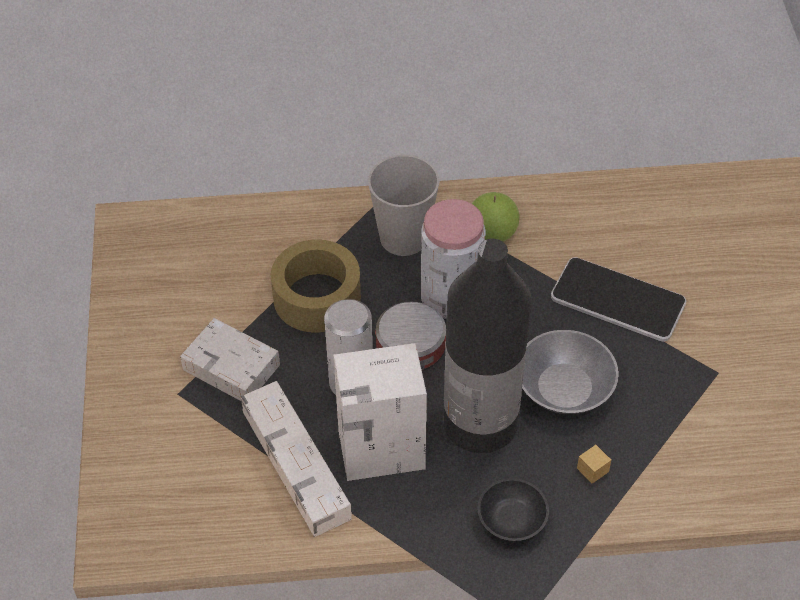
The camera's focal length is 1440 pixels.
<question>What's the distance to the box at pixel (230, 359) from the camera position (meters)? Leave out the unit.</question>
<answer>1.71</answer>
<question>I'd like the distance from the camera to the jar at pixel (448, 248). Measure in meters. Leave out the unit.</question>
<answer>1.68</answer>
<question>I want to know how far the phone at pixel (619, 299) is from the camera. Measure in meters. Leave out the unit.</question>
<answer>1.79</answer>
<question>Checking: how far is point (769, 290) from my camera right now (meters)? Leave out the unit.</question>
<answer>1.81</answer>
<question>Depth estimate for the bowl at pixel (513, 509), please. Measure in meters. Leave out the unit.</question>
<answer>1.62</answer>
